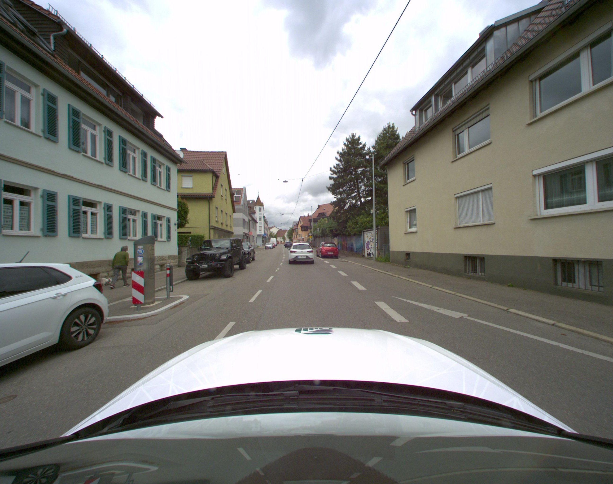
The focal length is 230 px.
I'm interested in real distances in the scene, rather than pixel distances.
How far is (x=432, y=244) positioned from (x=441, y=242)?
0.65m

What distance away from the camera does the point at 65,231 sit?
7585mm

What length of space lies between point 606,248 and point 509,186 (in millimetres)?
2926

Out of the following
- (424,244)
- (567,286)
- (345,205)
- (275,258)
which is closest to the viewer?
(567,286)

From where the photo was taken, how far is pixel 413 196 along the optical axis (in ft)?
42.4

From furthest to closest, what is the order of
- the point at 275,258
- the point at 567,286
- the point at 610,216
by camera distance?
the point at 275,258 > the point at 567,286 > the point at 610,216

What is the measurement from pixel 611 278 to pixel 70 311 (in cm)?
1066

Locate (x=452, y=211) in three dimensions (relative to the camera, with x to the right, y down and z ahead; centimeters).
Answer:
(617, -125, 1001)

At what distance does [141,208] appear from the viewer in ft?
37.4

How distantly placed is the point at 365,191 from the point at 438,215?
11.9m

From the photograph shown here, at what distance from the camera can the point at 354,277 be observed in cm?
991

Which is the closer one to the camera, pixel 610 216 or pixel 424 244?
pixel 610 216

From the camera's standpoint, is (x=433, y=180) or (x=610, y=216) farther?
(x=433, y=180)

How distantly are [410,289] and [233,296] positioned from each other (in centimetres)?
552

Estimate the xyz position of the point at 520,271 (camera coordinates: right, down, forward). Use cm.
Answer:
(658, 95, 720)

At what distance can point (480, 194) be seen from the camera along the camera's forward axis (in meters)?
8.69

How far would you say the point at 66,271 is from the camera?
146 inches

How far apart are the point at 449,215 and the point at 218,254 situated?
1055 centimetres

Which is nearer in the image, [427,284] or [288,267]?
[427,284]

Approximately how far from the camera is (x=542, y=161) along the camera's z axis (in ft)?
21.5

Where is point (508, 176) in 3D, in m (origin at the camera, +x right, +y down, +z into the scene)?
(6.48, -2.07, 7.51)

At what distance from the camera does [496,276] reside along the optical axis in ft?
26.3

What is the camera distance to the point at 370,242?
19610 mm
